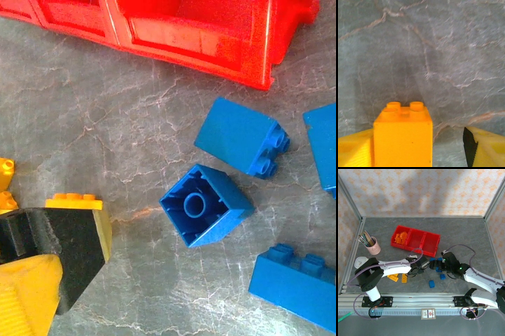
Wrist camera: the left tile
Where is the red containers at <202, 42> left-right relative to the gripper fingers, and how far? Tell me briefly. 0.2 cm right.
Distance from the jaw tips to the red containers at <202, 42> along the approach axis? Tell me briefly. Roughly 10.6 cm ahead of the tips.
Identify whether the end effector should move up or down in the wrist image to point at the red containers at <202, 42>. Tell me briefly. Up, toward the red containers at <202, 42>.
